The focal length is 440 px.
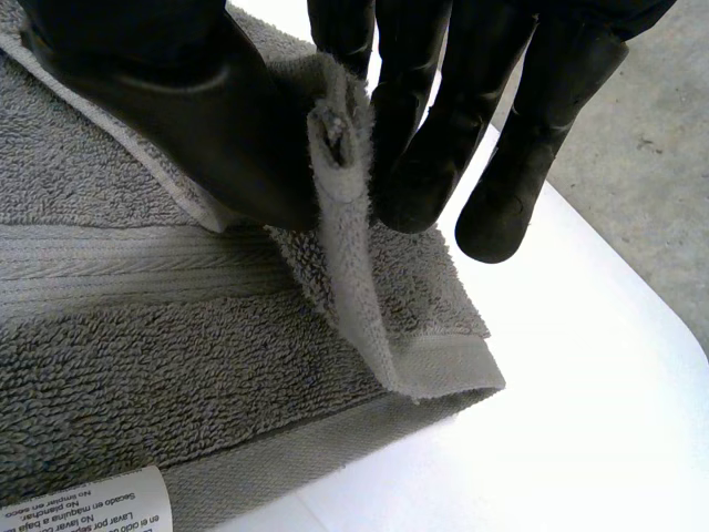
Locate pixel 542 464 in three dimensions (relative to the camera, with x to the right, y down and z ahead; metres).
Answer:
(0.115, 0.121, 0.259)

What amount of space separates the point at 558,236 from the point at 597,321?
0.364 ft

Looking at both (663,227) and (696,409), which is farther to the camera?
(663,227)

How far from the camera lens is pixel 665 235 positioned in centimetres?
53.3

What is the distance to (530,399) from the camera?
0.938 ft

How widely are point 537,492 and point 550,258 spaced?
243 millimetres

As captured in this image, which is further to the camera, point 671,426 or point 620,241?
point 620,241

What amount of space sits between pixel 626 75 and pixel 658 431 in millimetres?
386

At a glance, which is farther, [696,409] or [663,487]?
[696,409]

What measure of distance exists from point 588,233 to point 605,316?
0.160 meters

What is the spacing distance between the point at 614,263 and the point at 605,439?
0.292 metres

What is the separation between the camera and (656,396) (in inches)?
15.21

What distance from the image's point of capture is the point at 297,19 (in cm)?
41.1

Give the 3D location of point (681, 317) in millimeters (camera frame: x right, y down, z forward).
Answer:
(424, 71, 553)

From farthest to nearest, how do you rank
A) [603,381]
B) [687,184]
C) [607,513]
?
[687,184] → [603,381] → [607,513]

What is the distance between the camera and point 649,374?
402 mm

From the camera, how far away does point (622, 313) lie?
17.66 inches

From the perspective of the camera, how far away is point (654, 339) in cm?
45.8

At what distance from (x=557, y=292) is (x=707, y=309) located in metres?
0.297

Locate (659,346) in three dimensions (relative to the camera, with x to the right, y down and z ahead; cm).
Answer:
(32.6, 8.9, 45.6)

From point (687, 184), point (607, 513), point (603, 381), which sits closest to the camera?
point (607, 513)

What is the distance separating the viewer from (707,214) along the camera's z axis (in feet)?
1.654

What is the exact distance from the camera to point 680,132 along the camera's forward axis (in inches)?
19.28
